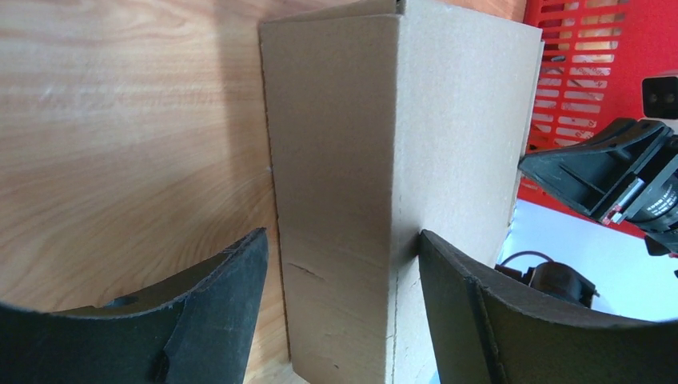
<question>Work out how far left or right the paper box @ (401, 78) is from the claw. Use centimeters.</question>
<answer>1.9 centimeters right</answer>
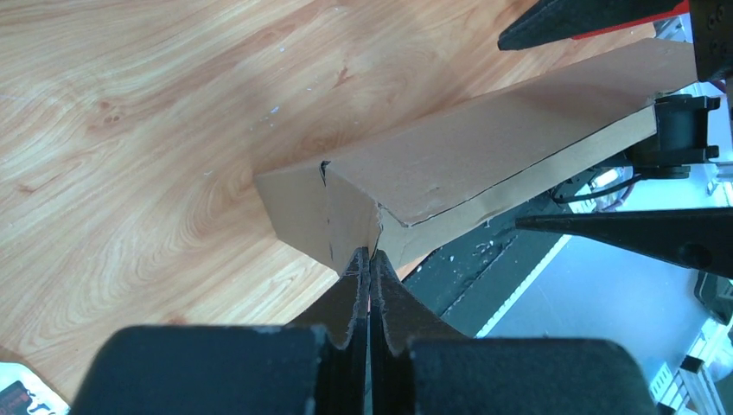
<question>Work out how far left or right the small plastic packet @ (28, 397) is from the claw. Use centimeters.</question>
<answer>24.1 centimeters left</answer>
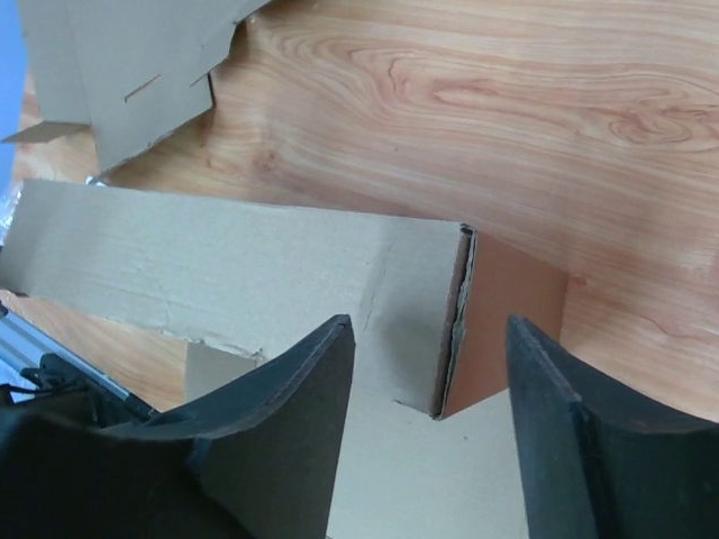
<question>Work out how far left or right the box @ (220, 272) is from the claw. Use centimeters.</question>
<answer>7.7 centimeters left</answer>
